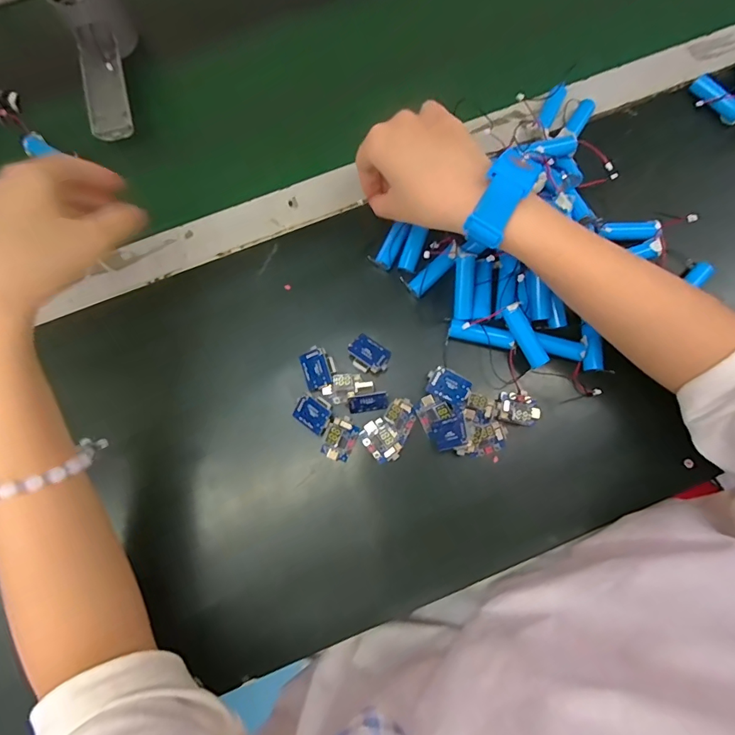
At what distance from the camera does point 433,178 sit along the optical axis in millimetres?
280

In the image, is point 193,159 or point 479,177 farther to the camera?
point 193,159

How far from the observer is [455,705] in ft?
0.708

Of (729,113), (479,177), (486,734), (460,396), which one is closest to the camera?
(486,734)

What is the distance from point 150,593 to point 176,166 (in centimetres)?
46.0

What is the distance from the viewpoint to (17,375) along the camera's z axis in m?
0.231

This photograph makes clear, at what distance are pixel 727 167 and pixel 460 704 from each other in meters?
0.465

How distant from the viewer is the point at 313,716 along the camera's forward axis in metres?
0.262

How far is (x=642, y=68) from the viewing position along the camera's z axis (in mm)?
398

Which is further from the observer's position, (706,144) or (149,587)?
(706,144)

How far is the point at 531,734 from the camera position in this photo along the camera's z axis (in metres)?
0.181

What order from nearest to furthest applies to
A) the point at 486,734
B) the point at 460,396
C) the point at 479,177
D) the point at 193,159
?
the point at 486,734 < the point at 479,177 < the point at 460,396 < the point at 193,159

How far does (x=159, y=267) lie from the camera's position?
1.224 feet

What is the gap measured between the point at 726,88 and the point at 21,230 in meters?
0.534

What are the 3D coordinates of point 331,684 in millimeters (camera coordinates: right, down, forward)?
(-23, 206, 290)

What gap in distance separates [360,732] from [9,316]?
0.273 meters

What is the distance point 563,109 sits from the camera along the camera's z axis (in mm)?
391

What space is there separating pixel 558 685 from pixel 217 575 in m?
0.287

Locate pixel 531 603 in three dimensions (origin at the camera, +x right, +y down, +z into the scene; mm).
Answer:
(96, 138, 262)

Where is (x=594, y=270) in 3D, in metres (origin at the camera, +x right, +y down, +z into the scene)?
(0.141, -0.060, 0.278)

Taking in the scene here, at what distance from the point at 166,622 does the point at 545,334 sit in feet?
1.200

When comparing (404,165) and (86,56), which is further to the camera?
(86,56)

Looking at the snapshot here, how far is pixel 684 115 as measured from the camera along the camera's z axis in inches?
15.47
